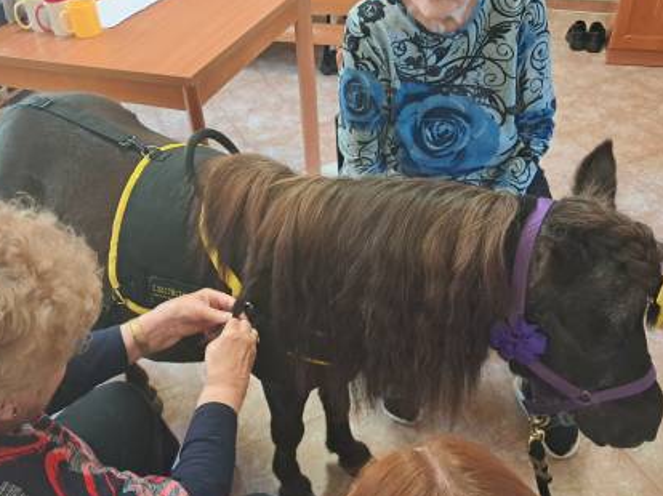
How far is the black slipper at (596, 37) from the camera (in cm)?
330.1
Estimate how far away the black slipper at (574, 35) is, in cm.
331.8
